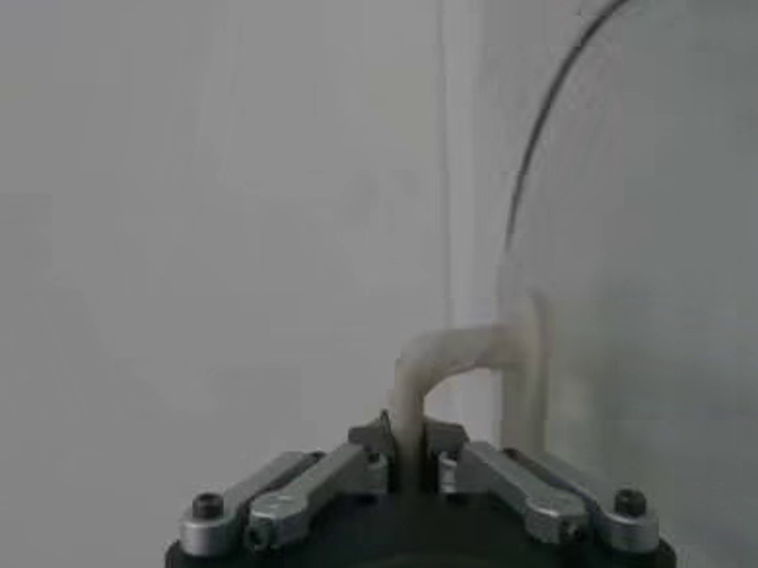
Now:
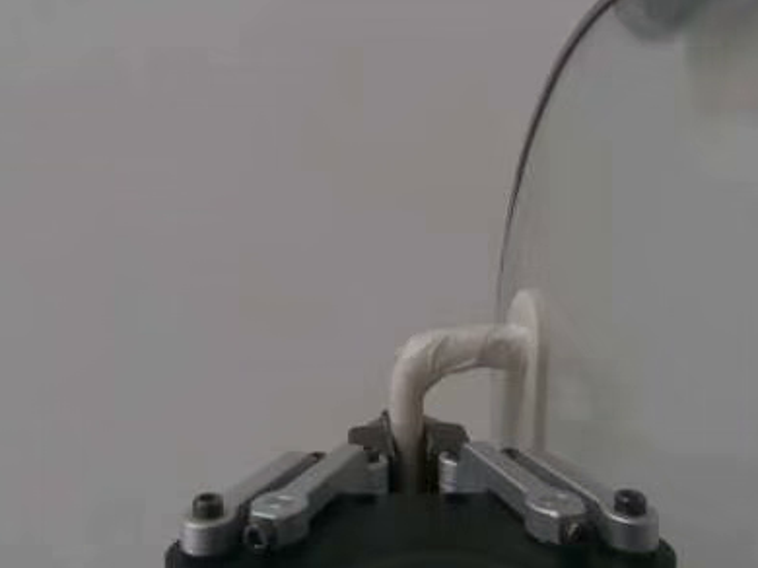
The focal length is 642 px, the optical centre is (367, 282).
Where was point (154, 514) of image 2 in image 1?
out of view
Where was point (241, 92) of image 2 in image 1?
out of view
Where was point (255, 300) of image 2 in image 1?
out of view
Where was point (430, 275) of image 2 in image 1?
[59, 246]
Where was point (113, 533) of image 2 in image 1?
out of view
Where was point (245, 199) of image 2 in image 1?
out of view
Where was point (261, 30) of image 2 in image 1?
out of view
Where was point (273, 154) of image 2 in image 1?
out of view
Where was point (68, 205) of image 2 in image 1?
out of view
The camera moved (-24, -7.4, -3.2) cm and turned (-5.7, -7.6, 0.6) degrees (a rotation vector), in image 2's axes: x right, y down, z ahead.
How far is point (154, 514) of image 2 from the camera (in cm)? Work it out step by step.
Match in image 1: out of view, so can't triangulate
Depth ≈ 60.3 cm
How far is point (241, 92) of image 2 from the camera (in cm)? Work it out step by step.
Match in image 1: out of view, so can't triangulate
Depth ≈ 57.2 cm
